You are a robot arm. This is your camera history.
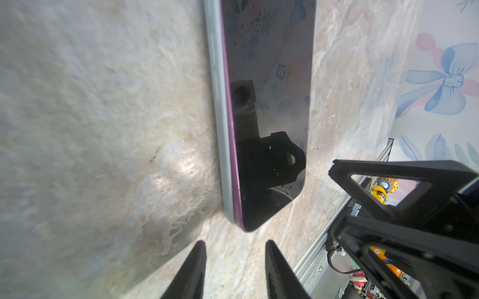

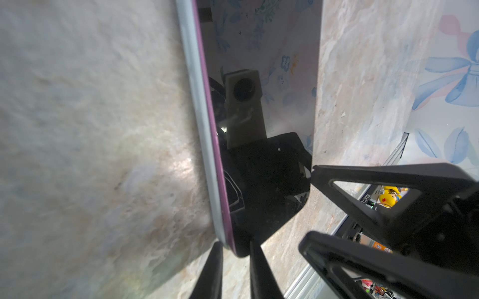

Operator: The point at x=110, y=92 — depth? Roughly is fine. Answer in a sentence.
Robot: The camera sees the point at x=110, y=92 at a depth of 5 cm.
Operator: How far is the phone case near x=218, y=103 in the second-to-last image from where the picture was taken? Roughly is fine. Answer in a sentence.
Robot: Relative to the camera, the phone case near x=218, y=103 in the second-to-last image sits at a depth of 9 cm.
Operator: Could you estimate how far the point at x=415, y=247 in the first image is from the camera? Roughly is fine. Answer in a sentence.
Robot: The point at x=415, y=247 in the first image lies at roughly 7 cm from the camera.
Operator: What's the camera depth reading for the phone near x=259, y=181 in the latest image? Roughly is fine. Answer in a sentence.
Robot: The phone near x=259, y=181 in the latest image is at a depth of 9 cm.
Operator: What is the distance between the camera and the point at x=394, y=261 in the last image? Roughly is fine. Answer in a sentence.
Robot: The image puts the point at x=394, y=261 in the last image at a depth of 7 cm.
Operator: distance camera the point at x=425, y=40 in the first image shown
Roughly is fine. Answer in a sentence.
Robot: The image puts the point at x=425, y=40 in the first image shown at a depth of 39 cm.
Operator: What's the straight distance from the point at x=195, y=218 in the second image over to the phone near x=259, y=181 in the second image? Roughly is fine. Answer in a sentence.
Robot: The point at x=195, y=218 in the second image and the phone near x=259, y=181 in the second image are 4 cm apart.
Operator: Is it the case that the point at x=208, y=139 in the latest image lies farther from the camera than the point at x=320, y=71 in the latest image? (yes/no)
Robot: No
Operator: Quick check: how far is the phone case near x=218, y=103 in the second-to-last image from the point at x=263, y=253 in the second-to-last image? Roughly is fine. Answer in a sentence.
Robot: The distance of the phone case near x=218, y=103 in the second-to-last image from the point at x=263, y=253 in the second-to-last image is about 14 cm.
